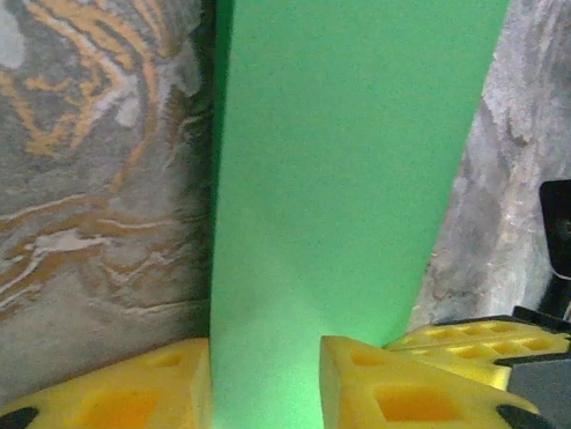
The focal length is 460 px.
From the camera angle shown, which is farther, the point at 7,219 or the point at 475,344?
the point at 475,344

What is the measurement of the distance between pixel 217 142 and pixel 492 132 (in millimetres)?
136

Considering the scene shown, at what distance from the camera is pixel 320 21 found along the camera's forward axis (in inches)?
3.13

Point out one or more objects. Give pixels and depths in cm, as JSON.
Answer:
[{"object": "paper", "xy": [356, 145], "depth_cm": 10.1}]

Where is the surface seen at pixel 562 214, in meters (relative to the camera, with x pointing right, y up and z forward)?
(0.116, 0.000, 0.197)

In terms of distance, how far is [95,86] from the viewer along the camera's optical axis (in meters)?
0.063

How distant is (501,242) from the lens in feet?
0.758

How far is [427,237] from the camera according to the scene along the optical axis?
15.2 centimetres

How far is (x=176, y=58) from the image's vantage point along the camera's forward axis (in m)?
0.070

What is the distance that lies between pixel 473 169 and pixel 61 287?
0.152 m

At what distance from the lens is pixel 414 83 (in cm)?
10.7

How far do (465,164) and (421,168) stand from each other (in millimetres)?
49

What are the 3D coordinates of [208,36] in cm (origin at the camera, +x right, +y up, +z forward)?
(-1.3, 3.0, 7.3)

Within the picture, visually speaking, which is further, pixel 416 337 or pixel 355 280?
pixel 416 337

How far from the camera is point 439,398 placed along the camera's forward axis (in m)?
0.072

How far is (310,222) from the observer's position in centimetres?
10.2

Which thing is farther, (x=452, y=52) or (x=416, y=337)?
(x=416, y=337)

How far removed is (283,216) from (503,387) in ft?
0.314
